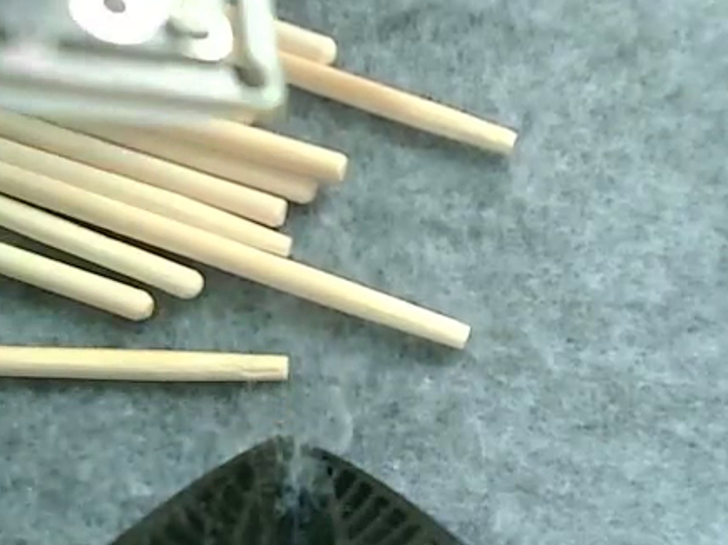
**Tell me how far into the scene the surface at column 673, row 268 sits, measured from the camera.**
~14.1 cm

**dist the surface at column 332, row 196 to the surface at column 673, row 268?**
~6.5 cm

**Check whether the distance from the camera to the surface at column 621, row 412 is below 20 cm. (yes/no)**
yes

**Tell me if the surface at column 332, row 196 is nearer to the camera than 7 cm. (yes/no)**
no

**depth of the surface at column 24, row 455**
~13.7 cm

